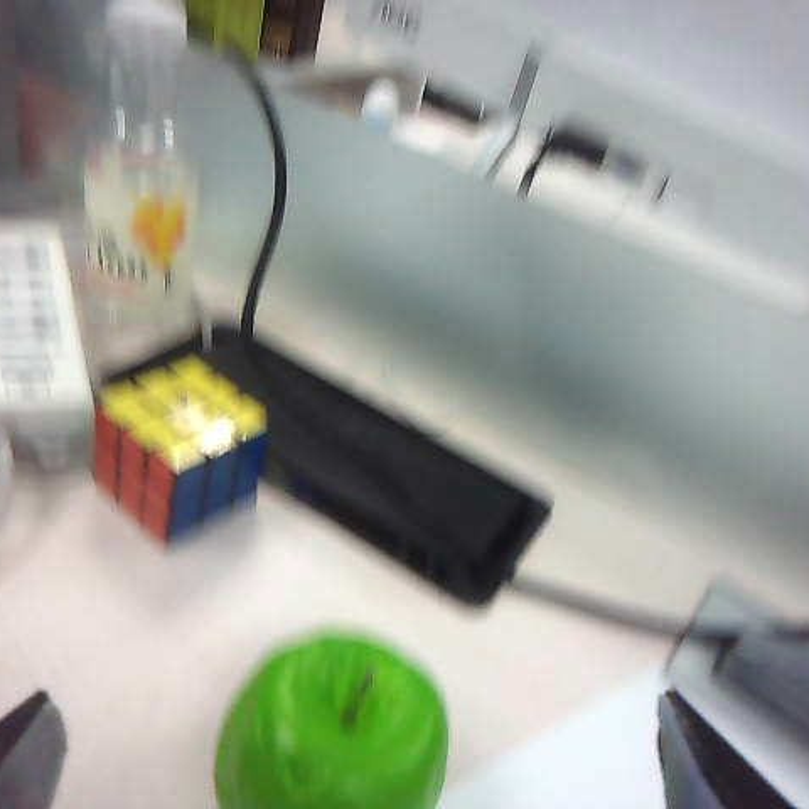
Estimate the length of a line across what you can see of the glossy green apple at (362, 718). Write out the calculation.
True span ≈ 7.5 cm
Edge pixels: (225, 718), (447, 718)
Apparent span = 447 - 225 = 222 px
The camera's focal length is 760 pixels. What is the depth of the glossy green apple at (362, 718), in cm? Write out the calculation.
Distance from the camera = focal length × true span / apparent span = 760 × 7.5 / 222 = 25.7 cm
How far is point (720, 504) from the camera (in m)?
0.459
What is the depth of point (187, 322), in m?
0.512
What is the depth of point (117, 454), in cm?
35.8
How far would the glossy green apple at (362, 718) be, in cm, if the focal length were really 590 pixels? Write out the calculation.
Distance from the camera = focal length × true span / apparent span = 590 × 7.5 / 222 = 19.9 cm
